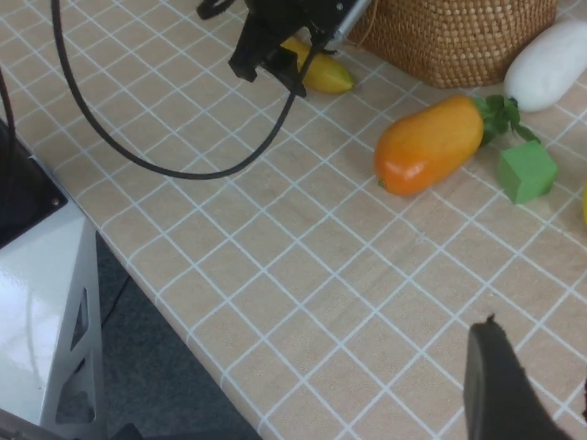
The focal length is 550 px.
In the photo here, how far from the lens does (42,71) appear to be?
0.683 metres

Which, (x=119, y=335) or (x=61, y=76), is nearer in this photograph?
(x=61, y=76)

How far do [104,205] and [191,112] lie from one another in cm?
13.7

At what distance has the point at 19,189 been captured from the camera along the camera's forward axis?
1.753 ft

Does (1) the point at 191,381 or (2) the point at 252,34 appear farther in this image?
(1) the point at 191,381

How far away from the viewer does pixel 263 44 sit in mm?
496

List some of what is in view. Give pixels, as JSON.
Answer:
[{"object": "cable", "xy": [181, 175]}]

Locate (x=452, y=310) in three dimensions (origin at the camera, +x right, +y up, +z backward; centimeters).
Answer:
(12.6, -7.2, -43.4)

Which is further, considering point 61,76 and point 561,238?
point 61,76

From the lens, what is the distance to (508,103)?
494mm

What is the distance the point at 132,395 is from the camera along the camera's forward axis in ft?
4.223

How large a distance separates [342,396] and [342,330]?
0.170 ft

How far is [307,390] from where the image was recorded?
418mm

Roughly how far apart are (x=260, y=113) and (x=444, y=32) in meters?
0.202

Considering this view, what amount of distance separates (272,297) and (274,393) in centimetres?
8.1

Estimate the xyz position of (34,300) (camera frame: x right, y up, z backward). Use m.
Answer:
(-0.235, -0.074, -0.524)

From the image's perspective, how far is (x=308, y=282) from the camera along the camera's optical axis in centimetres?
46.9

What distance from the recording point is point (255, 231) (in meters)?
0.506
